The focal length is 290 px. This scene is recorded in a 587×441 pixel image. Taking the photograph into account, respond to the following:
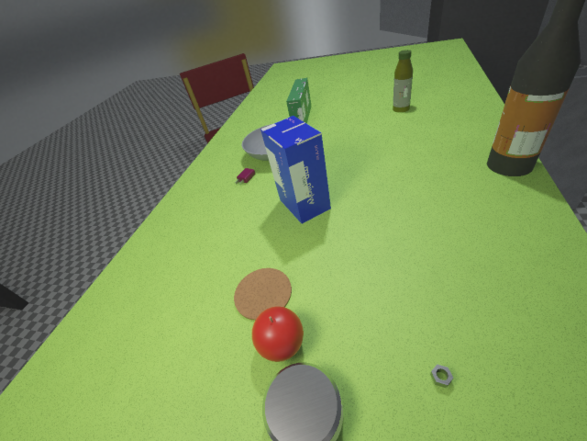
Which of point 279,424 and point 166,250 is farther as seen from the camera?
point 166,250

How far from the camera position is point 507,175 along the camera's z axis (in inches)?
21.49

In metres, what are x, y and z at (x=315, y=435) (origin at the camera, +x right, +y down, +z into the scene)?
(0.021, 0.209, 0.285)

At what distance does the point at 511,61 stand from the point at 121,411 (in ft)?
7.727

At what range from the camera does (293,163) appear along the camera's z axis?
1.532ft

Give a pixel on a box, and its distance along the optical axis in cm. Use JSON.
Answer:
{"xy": [298, 167], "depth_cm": 47.7}

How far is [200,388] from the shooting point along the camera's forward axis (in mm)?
370

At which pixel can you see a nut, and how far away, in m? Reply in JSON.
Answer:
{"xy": [444, 371], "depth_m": 0.329}

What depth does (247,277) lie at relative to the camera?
0.480 meters

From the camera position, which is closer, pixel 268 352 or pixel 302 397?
pixel 302 397

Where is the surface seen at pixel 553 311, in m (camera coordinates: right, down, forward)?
(0.321, 0.113, 0.359)

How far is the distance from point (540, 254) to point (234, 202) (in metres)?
0.543

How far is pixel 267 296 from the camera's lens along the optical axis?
44.7cm

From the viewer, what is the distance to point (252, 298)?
44.9cm

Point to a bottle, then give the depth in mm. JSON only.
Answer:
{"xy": [403, 83], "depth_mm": 752}

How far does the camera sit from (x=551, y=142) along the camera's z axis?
1337mm

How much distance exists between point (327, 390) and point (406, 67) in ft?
2.446

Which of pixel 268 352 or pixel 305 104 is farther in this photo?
pixel 305 104

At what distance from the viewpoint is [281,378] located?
0.328 meters

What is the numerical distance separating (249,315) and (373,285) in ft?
0.622
